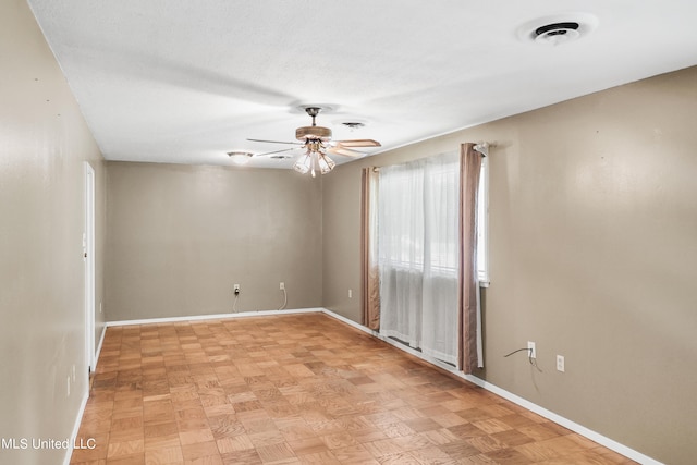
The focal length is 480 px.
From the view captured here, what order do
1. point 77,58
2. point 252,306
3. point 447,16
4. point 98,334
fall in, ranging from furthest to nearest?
point 252,306, point 98,334, point 77,58, point 447,16

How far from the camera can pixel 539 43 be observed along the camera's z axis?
237cm

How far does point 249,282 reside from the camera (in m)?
7.51

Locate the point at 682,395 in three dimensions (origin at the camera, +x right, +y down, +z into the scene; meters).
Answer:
(1.89, 0.92, 2.74)

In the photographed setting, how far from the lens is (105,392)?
13.4 feet

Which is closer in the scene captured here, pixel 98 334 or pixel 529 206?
pixel 529 206

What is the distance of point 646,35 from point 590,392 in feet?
7.40

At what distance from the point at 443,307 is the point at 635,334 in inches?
75.2

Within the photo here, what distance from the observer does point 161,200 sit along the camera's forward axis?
7020 mm

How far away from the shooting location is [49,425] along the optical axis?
2.36 metres

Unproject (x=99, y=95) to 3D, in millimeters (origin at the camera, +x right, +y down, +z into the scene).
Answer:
(-1727, -952, 3357)

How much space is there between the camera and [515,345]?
391 cm

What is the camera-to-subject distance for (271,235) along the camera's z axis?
7652mm

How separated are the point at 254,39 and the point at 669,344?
2.84 m

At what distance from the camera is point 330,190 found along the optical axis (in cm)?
755

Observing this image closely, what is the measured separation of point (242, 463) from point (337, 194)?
4839mm

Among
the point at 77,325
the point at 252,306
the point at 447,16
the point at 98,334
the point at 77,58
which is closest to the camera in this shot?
the point at 447,16

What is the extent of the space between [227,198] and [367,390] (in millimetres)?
4245

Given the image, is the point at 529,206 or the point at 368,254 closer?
the point at 529,206

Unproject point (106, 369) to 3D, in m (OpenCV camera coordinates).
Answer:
(-2.38, 1.34, 4.74)

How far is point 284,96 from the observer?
337 cm

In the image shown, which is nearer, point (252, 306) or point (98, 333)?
point (98, 333)

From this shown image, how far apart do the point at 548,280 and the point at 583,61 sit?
1.62 m
